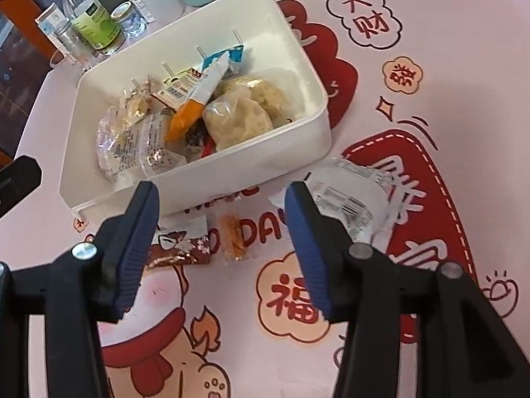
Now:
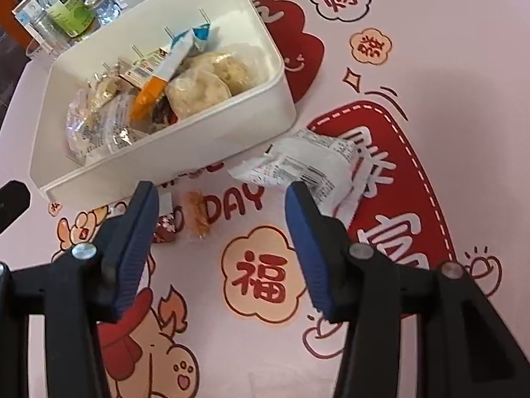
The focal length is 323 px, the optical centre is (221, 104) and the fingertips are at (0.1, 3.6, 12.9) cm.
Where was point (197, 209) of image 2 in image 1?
[233, 232]
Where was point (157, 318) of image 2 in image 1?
[189, 337]
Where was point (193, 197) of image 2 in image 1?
[229, 220]
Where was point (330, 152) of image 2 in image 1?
[369, 182]
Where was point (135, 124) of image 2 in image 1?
[170, 146]
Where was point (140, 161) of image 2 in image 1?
[175, 183]
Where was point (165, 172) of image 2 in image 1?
[200, 195]
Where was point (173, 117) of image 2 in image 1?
[209, 140]
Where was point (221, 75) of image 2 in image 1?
[258, 100]
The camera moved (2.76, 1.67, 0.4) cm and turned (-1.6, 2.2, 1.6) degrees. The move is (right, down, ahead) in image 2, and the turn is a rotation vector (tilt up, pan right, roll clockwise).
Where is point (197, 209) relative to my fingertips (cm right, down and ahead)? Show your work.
Match in image 1: (233, 232)
Lens distortion: too large to triangulate
Depth by eye ≈ 30.1 cm
Right of the camera ≈ -2.3 cm
Down from the camera ≈ 10.1 cm
From the fingertips = (right, down, depth) - fingertips = (-2.3, 10.1, 30.1) - (0.1, 3.6, 12.9) = (-2.4, 6.5, 17.2) cm
Between the fingers? no
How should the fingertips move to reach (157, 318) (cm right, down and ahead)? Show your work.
Match in image 1: (189, 337)
Lens distortion: too large to triangulate
Depth by eye ≈ 26.4 cm
Right of the camera ≈ -6.3 cm
Down from the camera ≈ 21.1 cm
From the fingertips = (right, down, depth) - fingertips = (-6.3, 21.1, 26.4) - (0.1, 3.6, 12.9) = (-6.4, 17.5, 13.5) cm
Between the fingers? no
